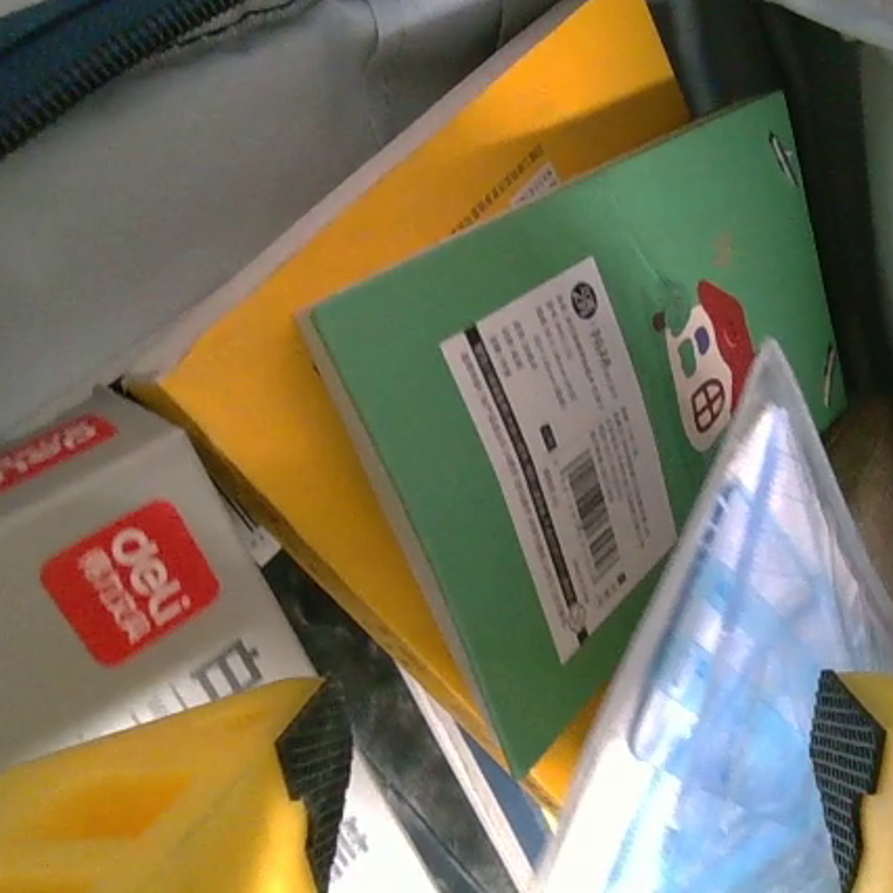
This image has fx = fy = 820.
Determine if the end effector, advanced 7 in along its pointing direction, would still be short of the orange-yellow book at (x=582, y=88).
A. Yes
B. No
B.
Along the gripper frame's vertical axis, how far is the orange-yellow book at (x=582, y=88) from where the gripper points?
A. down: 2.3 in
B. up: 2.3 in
B.
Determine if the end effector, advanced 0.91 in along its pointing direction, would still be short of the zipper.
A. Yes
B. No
A.
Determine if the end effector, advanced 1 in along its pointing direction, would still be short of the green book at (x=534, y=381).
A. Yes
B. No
A.
